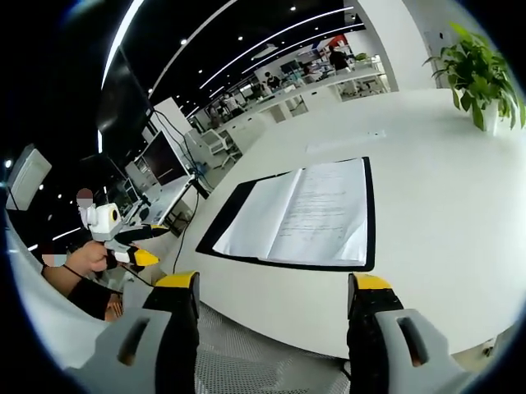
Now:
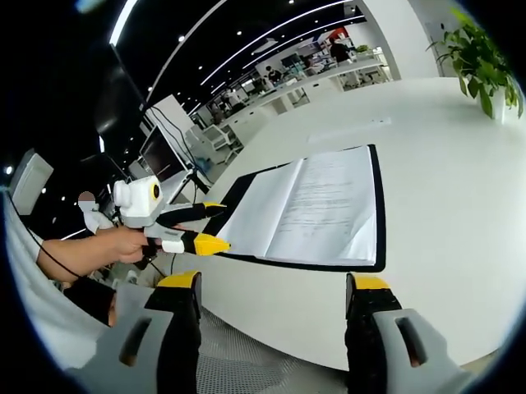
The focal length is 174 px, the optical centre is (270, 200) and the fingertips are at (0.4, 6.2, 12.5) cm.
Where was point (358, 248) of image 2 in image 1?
[350, 251]
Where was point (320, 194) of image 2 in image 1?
[317, 203]
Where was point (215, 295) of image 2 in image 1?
[219, 293]
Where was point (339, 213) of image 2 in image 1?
[334, 220]
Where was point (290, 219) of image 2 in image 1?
[290, 225]
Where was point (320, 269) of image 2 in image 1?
[318, 269]
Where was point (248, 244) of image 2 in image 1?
[251, 247]
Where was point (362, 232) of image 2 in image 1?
[354, 237]
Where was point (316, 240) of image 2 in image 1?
[314, 244]
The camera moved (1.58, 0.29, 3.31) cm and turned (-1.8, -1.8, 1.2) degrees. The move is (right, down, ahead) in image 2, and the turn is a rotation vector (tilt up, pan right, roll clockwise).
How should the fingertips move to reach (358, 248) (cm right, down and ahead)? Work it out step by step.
Match in image 1: (350, 251)
Lens distortion: too large to triangulate
Estimated depth ≈ 21.2 cm
Right of the camera ≈ 12.2 cm
Down from the camera ≈ 6.6 cm
From the fingertips = (right, down, depth) - fingertips = (12.2, 6.6, 21.2) - (0.4, 6.2, 12.5) = (11.8, 0.4, 8.7) cm
Is that point where the fingertips would close? no
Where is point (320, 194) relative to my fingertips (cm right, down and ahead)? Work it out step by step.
Match in image 1: (317, 203)
Lens distortion: small
With the camera's turn undone = (317, 203) rotated by (1.8, 1.8, -1.2) degrees = (323, 196)
Disparity in x = 323 - 320 = 3 px, too small to triangulate
Estimated depth ≈ 33.6 cm
Right of the camera ≈ 9.9 cm
Down from the camera ≈ -1.2 cm
From the fingertips = (right, down, depth) - fingertips = (9.9, -1.2, 33.6) - (0.4, 6.2, 12.5) = (9.5, -7.4, 21.1) cm
Is that point where the fingertips would close? no
